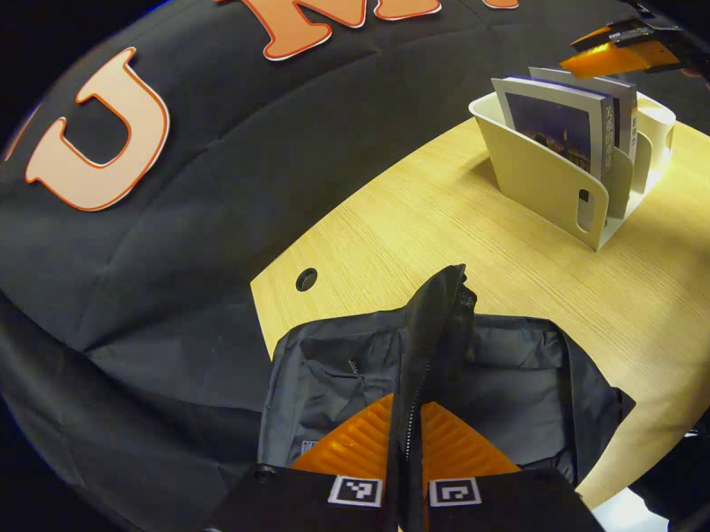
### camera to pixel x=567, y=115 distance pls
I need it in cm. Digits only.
22.2

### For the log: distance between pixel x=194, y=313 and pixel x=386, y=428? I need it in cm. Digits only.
72.0

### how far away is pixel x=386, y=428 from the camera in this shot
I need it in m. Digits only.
0.099

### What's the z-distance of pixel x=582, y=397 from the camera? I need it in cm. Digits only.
19.1

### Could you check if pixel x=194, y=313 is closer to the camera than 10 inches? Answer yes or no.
no

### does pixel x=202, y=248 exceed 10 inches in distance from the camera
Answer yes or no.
yes

